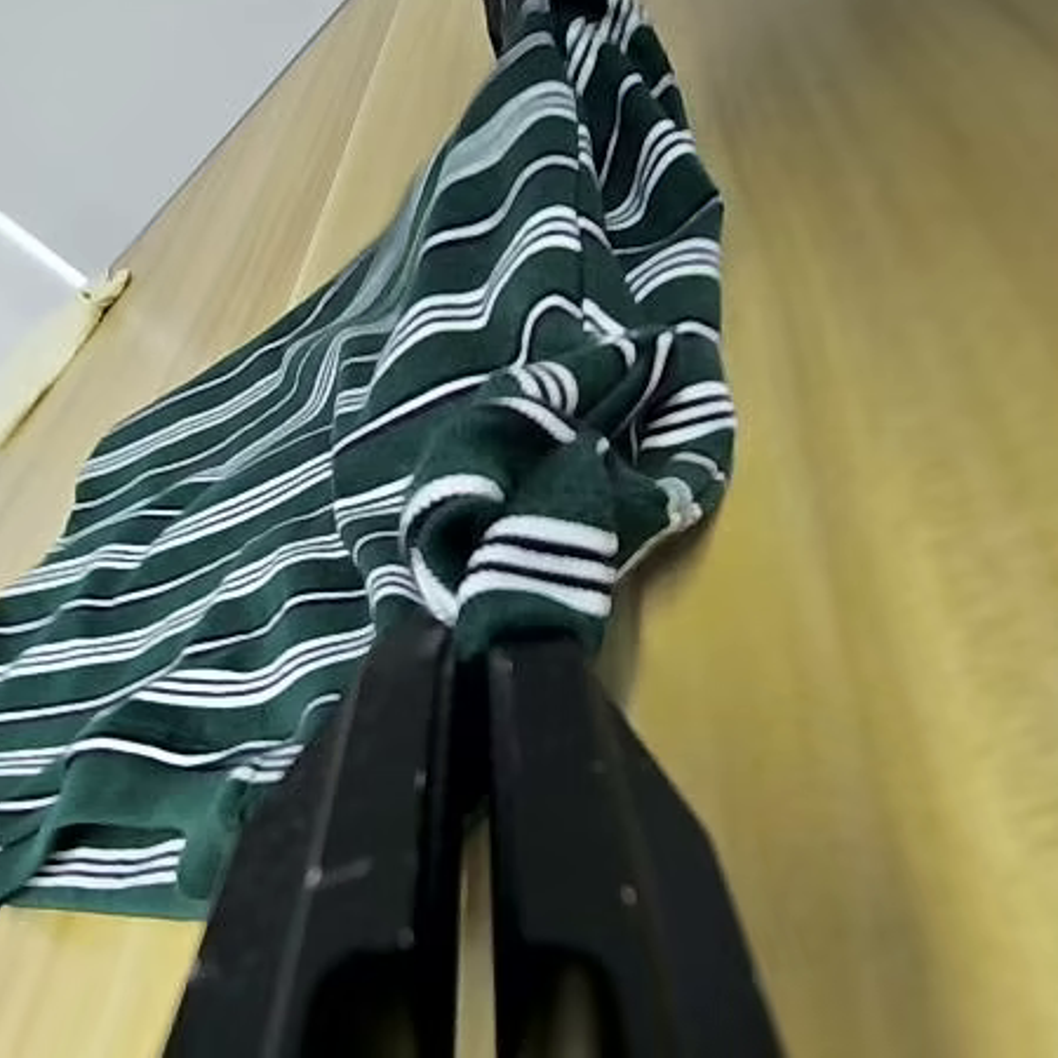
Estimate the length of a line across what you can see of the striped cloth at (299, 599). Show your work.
True size: about 24.8 cm
Opposite edges: (30, 904), (694, 155)
Size in pixels = sqrt((694 - 30)^2 + (904 - 155)^2) = 1001 px
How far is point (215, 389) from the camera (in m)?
0.314
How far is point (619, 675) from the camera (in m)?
0.129
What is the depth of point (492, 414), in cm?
9.9
